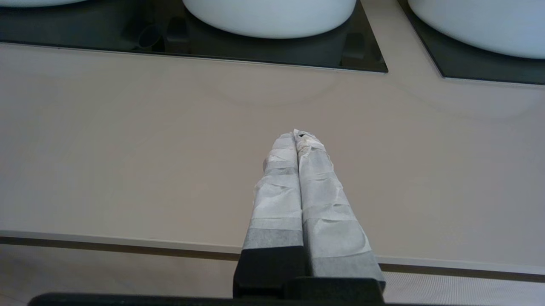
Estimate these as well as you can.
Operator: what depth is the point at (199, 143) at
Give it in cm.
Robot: The point at (199, 143) sits about 29 cm away.
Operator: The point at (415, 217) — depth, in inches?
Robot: About 10 in.
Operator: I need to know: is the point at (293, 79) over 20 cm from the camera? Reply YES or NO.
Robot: YES
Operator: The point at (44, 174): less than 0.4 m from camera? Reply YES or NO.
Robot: YES
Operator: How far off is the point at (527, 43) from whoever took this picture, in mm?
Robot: Roughly 410 mm from the viewpoint.
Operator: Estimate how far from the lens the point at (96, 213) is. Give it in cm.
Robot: Around 24 cm.
